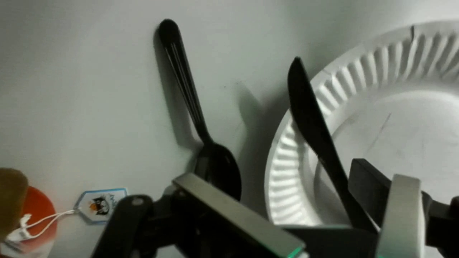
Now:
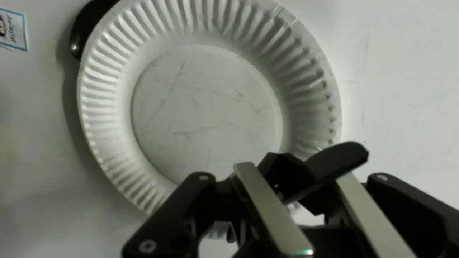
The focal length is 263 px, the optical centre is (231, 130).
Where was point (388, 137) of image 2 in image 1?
out of view
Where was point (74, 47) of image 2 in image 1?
hidden
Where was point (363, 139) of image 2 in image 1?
out of view
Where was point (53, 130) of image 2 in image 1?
out of view
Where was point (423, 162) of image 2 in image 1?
out of view
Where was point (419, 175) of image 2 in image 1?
out of view
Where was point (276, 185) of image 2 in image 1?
on the gripper
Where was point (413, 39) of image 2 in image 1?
out of view
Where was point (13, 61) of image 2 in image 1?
hidden
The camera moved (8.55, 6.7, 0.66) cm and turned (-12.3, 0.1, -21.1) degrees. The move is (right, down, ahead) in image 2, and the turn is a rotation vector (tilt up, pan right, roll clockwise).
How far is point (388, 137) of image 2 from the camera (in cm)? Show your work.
In image 1: out of view, so can't triangulate
Depth ≈ 20.4 cm
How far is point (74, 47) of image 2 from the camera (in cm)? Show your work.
In image 1: hidden, so can't triangulate
Depth ≈ 21.7 cm
